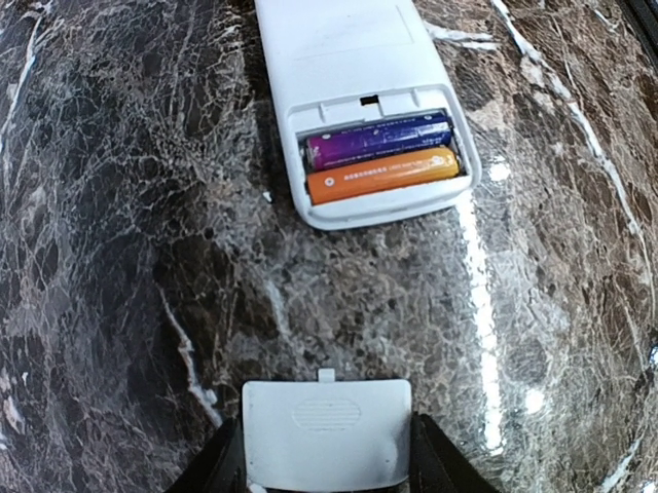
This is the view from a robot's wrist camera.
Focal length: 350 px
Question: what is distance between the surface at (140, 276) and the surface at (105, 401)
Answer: 47 millimetres.

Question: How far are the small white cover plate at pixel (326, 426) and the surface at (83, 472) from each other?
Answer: 99 millimetres.

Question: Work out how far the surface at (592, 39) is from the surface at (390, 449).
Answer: 196 millimetres.

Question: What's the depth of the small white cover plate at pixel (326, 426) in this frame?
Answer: 91 millimetres.

